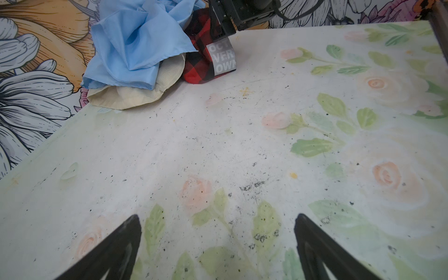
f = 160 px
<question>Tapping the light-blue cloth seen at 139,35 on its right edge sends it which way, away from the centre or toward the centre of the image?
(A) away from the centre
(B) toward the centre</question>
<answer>(A)</answer>
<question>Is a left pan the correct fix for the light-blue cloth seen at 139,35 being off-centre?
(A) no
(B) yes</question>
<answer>(B)</answer>
